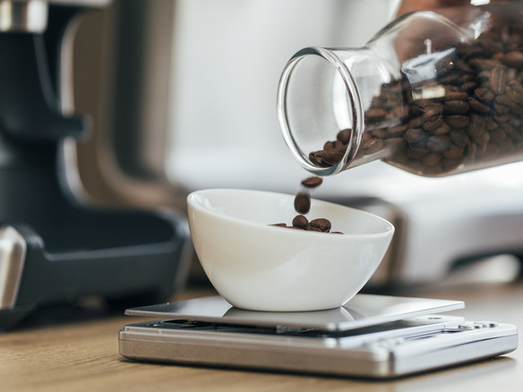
[request] what length is the digital kitchen scale
[reply] 16.0 cm
